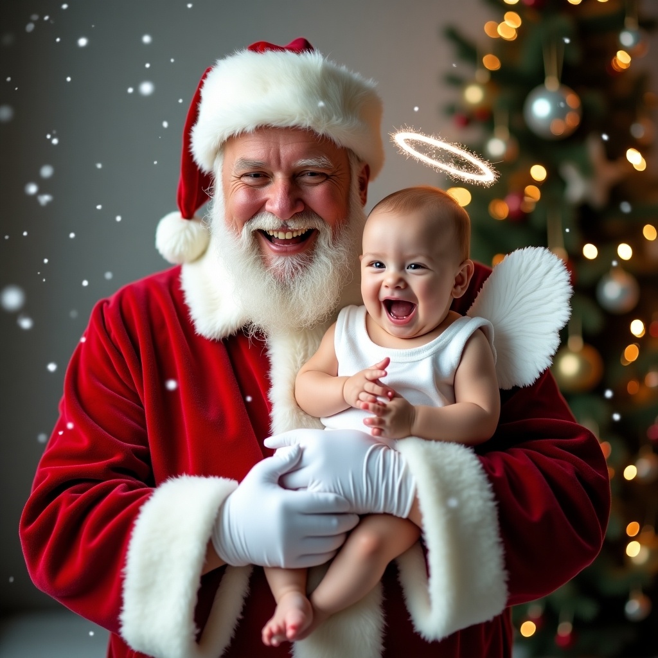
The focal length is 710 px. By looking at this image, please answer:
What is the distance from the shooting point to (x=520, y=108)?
2.89 metres

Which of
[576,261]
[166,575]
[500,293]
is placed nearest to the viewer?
[166,575]

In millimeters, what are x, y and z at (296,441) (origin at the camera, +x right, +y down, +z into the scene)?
(-66, 230, 1456)

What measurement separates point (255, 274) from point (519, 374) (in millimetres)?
688

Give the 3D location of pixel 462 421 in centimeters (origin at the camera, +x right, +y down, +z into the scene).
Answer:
(27, 19, 144)

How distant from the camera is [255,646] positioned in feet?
4.75

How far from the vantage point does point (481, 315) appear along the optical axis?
1.71 meters

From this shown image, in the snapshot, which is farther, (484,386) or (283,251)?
(283,251)

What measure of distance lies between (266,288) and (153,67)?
1.73 metres

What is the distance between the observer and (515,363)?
1.63 meters

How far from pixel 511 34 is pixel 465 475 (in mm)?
2191

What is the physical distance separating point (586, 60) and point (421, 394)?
2048mm

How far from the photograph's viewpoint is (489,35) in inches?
117

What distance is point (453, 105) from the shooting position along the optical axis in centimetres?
297

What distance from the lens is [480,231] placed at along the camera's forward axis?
2914 millimetres

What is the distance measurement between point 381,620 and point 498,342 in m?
0.66

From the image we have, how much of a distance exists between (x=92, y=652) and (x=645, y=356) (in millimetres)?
2639

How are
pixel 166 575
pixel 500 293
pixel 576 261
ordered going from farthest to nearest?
pixel 576 261 → pixel 500 293 → pixel 166 575

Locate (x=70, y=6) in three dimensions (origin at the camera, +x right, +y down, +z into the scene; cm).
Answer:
(-109, -136, 302)

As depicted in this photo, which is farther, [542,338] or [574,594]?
[574,594]

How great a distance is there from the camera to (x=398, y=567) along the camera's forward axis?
1457 millimetres

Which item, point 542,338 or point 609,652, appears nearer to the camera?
point 542,338

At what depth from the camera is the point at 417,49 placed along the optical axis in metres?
3.32
